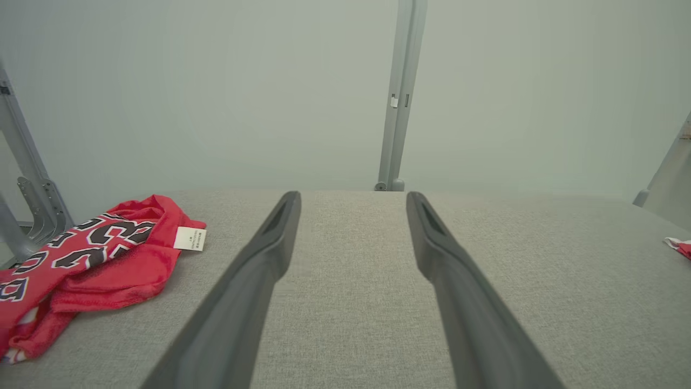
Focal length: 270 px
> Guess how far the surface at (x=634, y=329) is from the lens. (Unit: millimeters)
approximately 255 millimeters
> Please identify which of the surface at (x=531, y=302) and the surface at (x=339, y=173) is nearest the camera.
the surface at (x=531, y=302)
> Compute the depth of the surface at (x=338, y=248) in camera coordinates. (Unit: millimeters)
approximately 336 millimeters
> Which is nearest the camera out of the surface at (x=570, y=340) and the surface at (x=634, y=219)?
the surface at (x=570, y=340)
